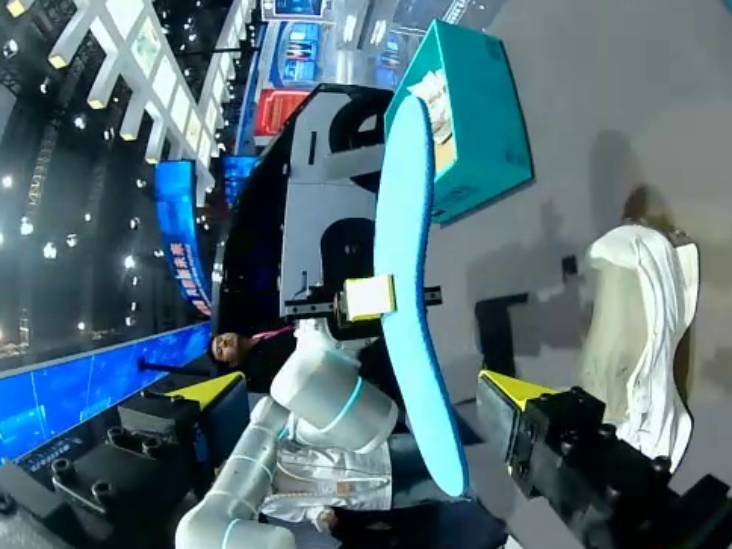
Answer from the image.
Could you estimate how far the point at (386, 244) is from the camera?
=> about 20.2 centimeters
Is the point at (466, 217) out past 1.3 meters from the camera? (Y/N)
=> N
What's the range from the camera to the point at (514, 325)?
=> about 48.5 centimeters
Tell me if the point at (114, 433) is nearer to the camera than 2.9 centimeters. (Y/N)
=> N
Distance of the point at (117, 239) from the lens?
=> about 449.1 centimeters
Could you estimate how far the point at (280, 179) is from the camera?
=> about 263.4 centimeters
